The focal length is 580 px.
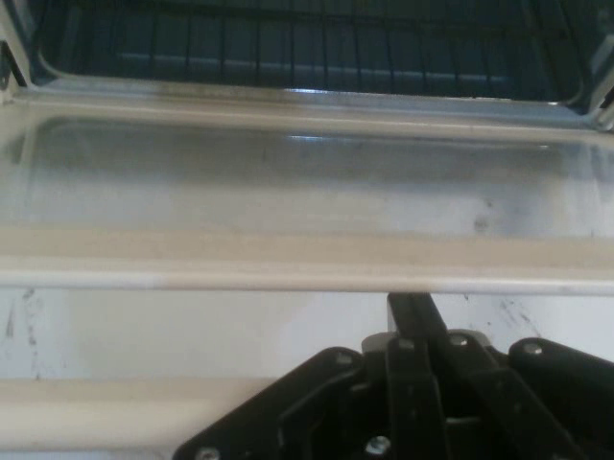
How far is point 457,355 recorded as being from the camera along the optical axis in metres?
0.131

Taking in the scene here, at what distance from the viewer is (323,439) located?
0.416ft

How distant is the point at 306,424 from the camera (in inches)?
4.57

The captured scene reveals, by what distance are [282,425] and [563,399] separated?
0.064 metres

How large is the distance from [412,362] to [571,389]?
0.114ft

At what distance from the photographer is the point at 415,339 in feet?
0.452

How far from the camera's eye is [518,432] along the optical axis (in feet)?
0.320

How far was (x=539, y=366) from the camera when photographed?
0.430 ft

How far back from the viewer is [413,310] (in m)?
0.162

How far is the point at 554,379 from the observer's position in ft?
0.425

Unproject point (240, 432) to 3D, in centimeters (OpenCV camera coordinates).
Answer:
(-1.2, 3.7, 10.5)

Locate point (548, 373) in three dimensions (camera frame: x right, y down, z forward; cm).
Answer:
(5.3, 3.2, 13.0)

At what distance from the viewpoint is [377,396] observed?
0.131 metres

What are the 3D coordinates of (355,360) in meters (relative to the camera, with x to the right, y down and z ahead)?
(0.011, 0.030, 0.130)
